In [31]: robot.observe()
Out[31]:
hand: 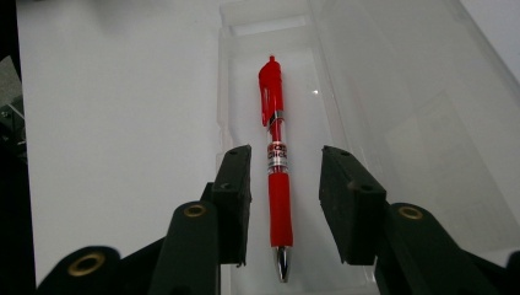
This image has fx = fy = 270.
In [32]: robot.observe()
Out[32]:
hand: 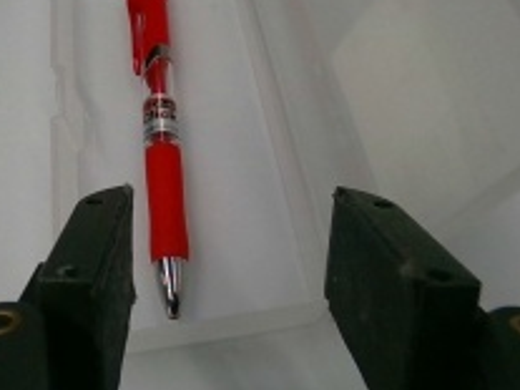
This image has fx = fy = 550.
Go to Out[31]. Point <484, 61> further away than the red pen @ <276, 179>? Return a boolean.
true
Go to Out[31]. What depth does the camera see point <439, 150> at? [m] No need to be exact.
0.16
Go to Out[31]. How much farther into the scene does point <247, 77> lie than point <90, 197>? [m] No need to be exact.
0.03
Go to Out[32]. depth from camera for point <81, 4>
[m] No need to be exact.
0.22
